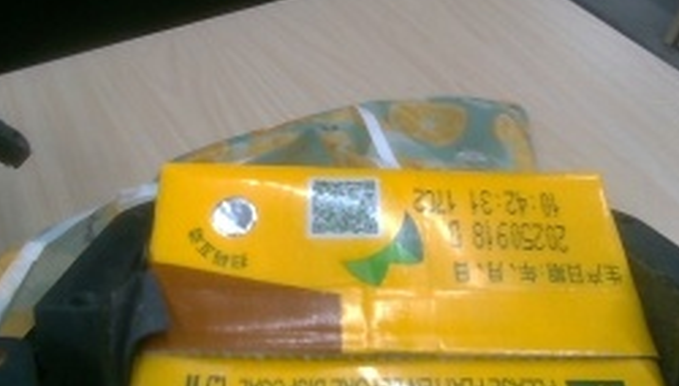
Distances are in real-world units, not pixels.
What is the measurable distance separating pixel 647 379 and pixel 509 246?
2.3 centimetres

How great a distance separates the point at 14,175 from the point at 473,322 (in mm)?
361

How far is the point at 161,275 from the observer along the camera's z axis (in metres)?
0.08

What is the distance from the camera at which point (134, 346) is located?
7.1 cm

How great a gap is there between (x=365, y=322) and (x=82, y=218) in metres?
0.24

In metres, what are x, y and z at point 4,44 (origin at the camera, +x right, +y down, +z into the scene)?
(-0.425, -0.188, 0.727)

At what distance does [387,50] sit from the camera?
1.531ft

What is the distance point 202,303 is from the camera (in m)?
0.07

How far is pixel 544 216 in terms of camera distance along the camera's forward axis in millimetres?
84

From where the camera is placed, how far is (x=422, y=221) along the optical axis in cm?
8.2

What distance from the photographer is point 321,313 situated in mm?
74

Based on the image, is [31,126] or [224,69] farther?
[224,69]

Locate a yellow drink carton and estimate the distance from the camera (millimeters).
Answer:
(392, 319), 74 millimeters

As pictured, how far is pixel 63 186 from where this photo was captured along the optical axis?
0.36m

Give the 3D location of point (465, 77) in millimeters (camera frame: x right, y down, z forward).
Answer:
(95, -87, 449)

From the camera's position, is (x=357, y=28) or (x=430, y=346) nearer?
(x=430, y=346)

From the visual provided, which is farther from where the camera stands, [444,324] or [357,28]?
[357,28]

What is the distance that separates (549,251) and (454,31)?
0.44 metres
